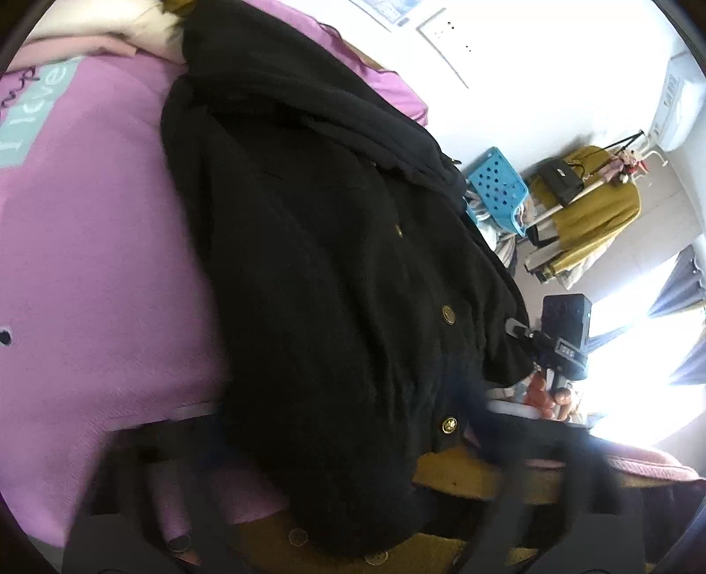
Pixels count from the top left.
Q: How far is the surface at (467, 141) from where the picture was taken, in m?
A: Somewhere near 0.712 metres.
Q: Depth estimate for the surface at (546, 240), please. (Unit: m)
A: It's 0.947 metres away.
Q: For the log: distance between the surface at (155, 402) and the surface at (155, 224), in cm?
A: My estimate is 8.0 centimetres.
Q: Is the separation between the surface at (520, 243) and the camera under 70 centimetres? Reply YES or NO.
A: NO.
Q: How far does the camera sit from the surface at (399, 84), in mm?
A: Around 458 millimetres.
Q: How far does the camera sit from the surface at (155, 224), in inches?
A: I'd estimate 4.0 inches.
